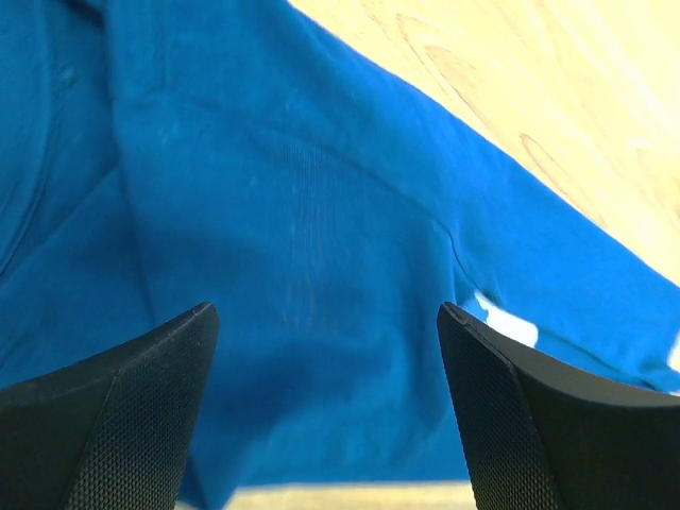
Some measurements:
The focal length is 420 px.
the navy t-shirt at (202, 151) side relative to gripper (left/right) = left
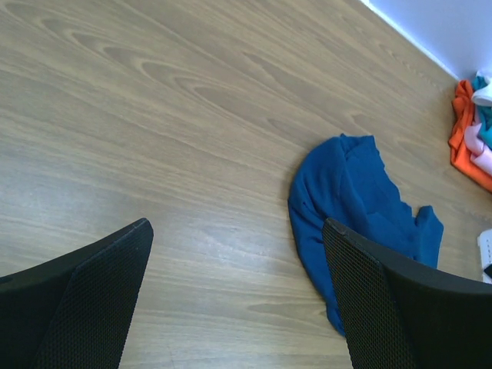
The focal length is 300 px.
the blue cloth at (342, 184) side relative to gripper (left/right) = right
